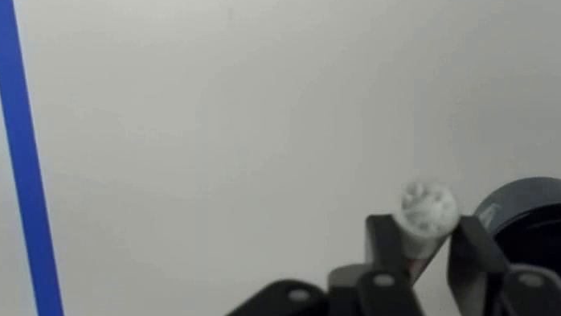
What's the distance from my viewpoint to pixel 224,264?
17.3 in
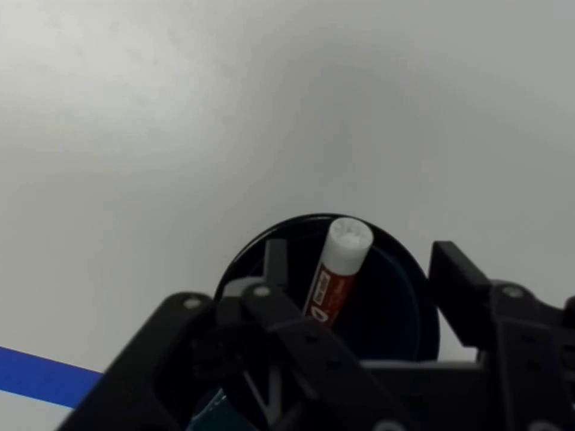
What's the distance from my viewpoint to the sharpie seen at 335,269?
7.5 in
